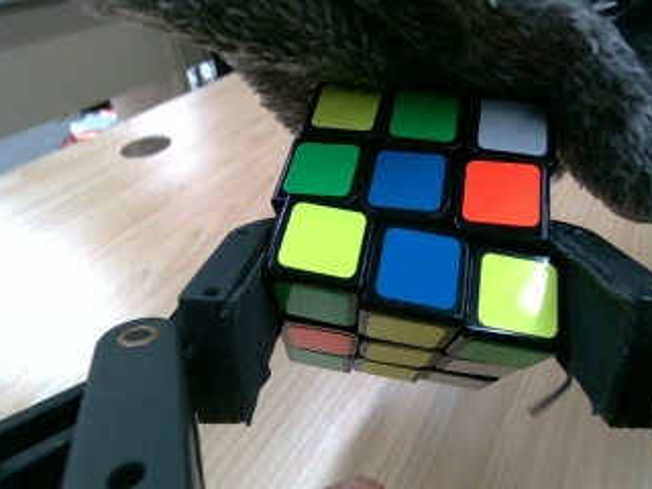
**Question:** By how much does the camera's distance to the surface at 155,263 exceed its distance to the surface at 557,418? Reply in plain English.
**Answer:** About 0.120m further away.

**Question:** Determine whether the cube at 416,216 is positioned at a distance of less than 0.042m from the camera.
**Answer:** Nope.

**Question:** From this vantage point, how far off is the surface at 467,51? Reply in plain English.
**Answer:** Looks like 0.101m.

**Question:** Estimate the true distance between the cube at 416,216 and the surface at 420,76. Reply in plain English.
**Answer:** They're about 0.033m apart.

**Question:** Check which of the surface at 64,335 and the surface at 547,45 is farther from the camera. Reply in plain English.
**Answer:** That would be the surface at 64,335.

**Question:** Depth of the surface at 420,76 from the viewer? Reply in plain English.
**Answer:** The camera is 0.094m from the surface at 420,76.

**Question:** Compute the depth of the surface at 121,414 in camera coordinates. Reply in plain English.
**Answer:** It's about 0.056m away.

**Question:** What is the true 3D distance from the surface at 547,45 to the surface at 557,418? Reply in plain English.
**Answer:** 0.159m

